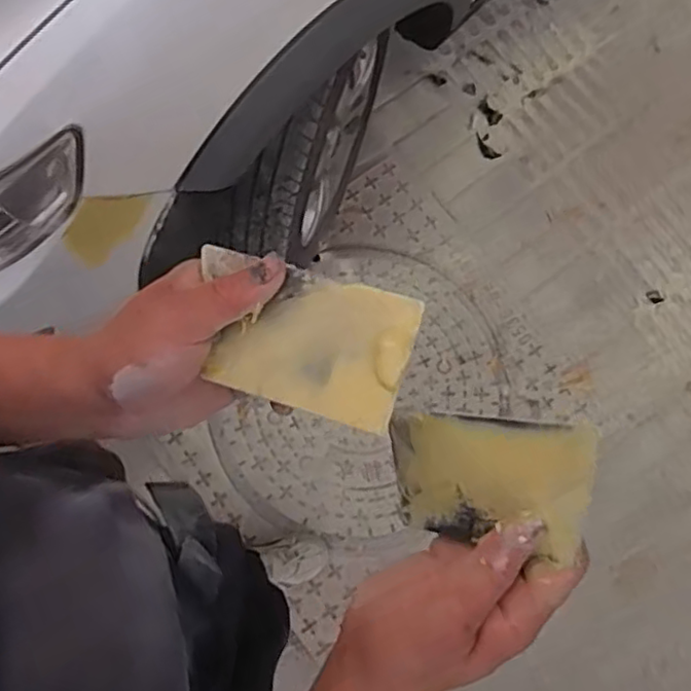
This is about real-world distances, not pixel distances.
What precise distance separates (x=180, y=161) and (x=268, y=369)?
23.46 inches

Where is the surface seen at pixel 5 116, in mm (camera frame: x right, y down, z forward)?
(-377, -254, 748)

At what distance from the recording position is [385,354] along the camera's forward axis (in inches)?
13.72

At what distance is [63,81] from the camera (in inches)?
29.32

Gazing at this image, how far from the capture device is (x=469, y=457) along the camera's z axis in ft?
1.208

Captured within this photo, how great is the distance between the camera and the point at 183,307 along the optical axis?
35.9 centimetres

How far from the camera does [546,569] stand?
34.2 centimetres

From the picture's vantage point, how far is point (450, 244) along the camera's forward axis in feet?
5.274

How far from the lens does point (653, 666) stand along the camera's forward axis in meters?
1.399

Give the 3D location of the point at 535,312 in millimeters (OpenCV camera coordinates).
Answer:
(444, -78, 1577)

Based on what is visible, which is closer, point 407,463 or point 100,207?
point 407,463

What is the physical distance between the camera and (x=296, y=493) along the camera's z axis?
4.850 ft

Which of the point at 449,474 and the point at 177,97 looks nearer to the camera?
the point at 449,474

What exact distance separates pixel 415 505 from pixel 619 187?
147.3 cm

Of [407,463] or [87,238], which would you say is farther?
[87,238]

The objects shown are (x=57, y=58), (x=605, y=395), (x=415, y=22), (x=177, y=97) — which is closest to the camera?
(x=57, y=58)

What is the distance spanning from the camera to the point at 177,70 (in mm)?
809

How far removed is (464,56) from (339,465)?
1057mm

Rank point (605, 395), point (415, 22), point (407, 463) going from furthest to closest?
point (605, 395) > point (415, 22) > point (407, 463)

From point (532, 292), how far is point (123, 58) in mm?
1094

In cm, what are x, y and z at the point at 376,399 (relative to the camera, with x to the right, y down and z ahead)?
(1.7, 2.8, 35.5)

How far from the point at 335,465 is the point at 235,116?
83.4 cm

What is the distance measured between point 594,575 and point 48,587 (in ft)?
4.636
